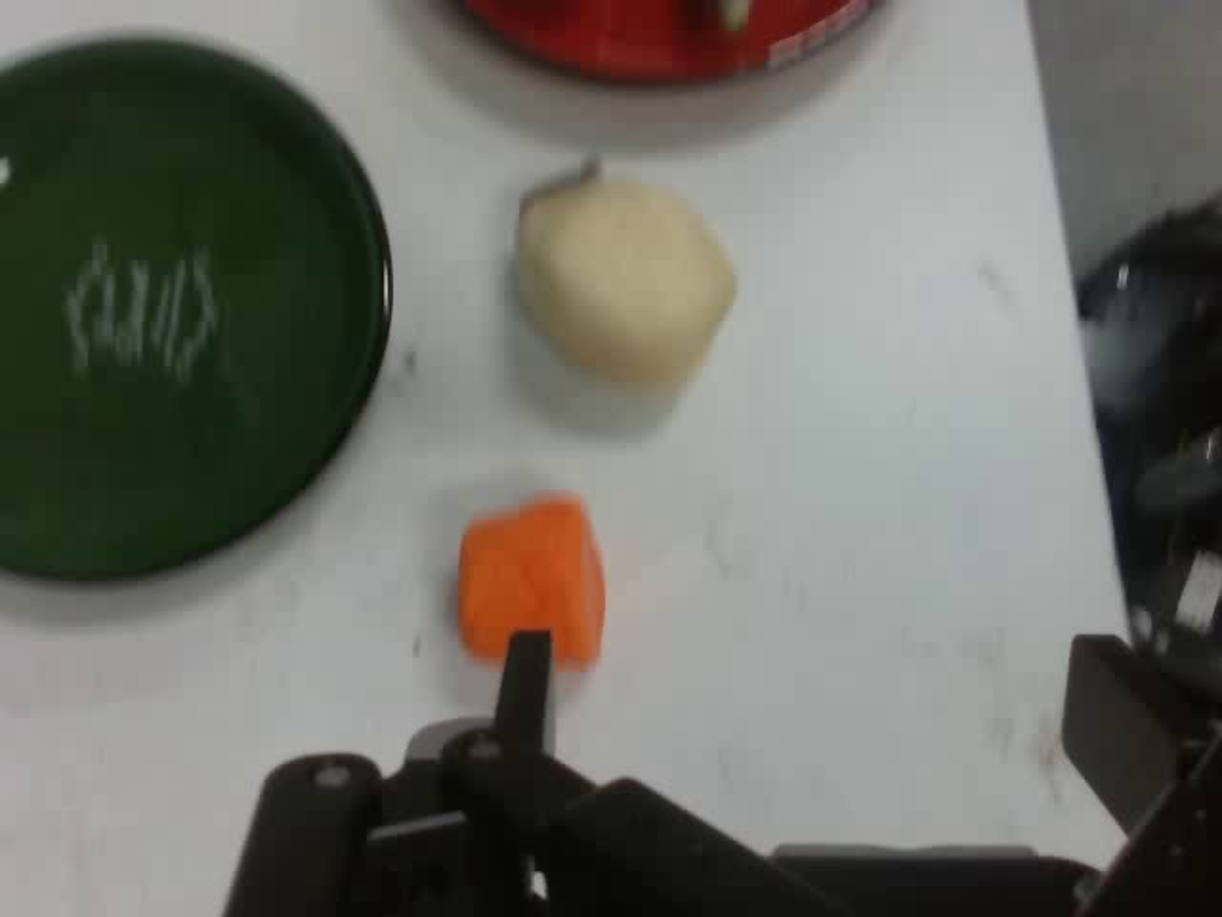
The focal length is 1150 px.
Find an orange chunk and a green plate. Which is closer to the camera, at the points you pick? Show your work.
Orange chunk: at (535, 581), depth: about 40.8 cm
Green plate: at (113, 459), depth: about 45.9 cm
Comparison: 40.8 < 45.9
Answer: orange chunk
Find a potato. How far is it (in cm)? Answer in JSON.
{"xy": [627, 281], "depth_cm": 42.3}
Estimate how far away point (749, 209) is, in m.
0.49
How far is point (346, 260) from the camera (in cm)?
46.4
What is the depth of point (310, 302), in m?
0.47
